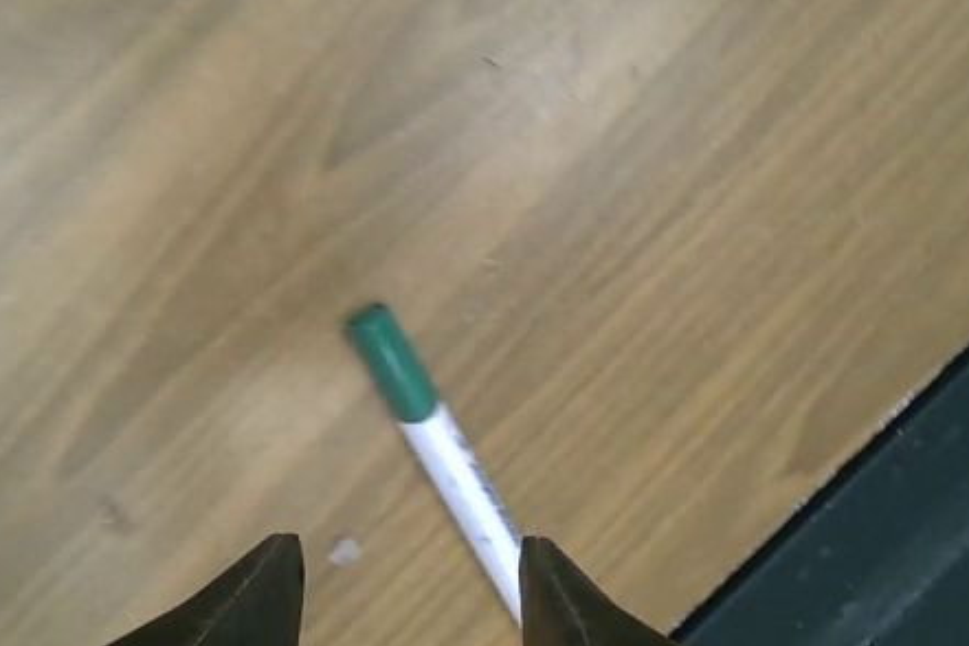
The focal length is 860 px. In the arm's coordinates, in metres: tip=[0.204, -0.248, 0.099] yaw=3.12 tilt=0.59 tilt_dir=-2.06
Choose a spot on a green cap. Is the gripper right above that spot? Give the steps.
Green cap: at (383, 346)
Spot straight below the gripper: (328, 413)
Error right in the picture ≈ 0.014 m
Error up in the picture ≈ 0.019 m
Picture right, in the arm's axes = (cos(yaw), sin(yaw)) = (cos(3.12), sin(3.12)) = (-1.000, 0.022)
Picture up, in the arm's axes = (-sin(yaw), cos(yaw)) = (-0.022, -1.000)
Move = error right * picture right + error up * picture up = 0.014 * (-1.000, 0.022) + 0.019 * (-0.022, -1.000) = (-0.014, -0.019) m
New position = tip + move = (0.204, -0.248) + (-0.014, -0.019) = (0.190, -0.267) m
Length of the move = sqrt((-0.014)^2 + (-0.019)^2) = 0.024 m
Lined up (within 0.02 m)? 0.024 >= 0.02, so no
